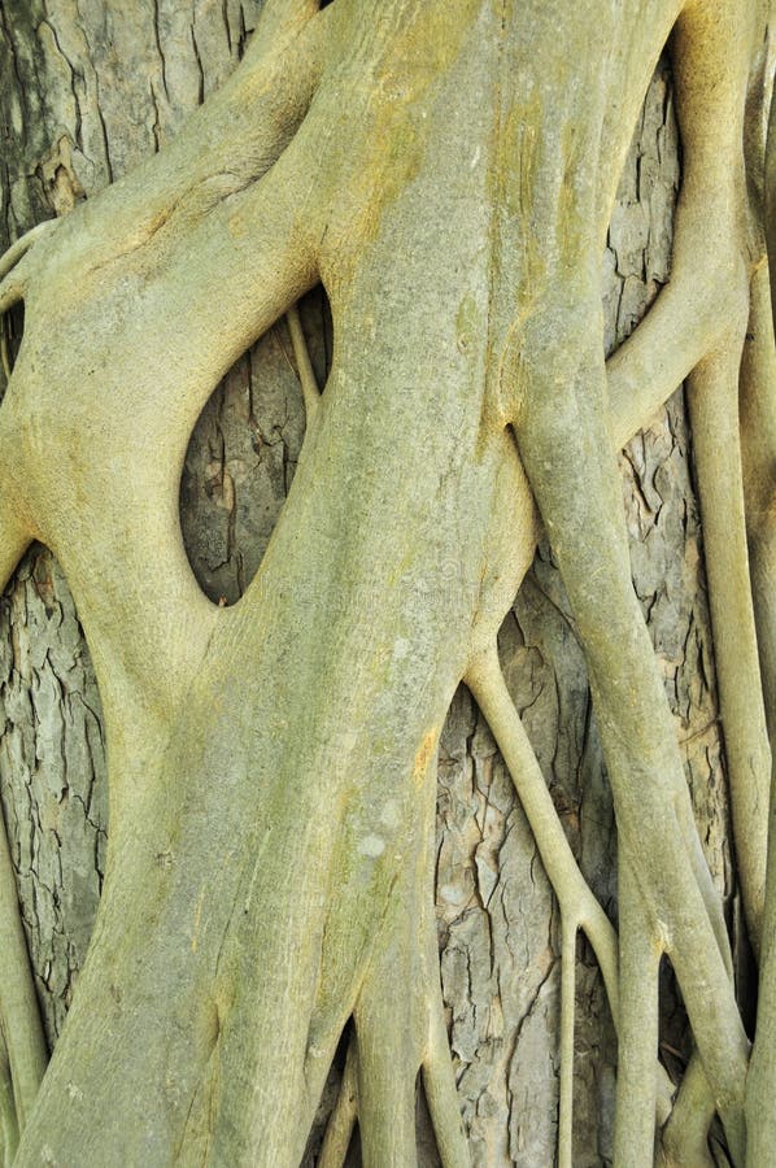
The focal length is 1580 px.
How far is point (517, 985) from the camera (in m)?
1.294
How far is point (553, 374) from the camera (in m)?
1.177
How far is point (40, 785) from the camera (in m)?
1.303
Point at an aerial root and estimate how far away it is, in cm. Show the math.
Location: (735, 614)
Edge pixels: (740, 323), (755, 951)
Size in pixels = √((755 − 740)² + (951 − 323)²) = 628 px
Real size ≈ 53.3 cm
Distance = focal length × real size / size in pixels = 1580 × 53.3 / 628 = 134.1 cm
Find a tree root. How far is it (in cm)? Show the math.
Location: (562, 884)
Edge pixels: (492, 650), (652, 1121)
Size in pixels = √((652 − 492)² + (1121 − 650)²) = 497 px
Real size ≈ 40.0 cm
Distance = focal length × real size / size in pixels = 1580 × 40.0 / 497 = 127.2 cm
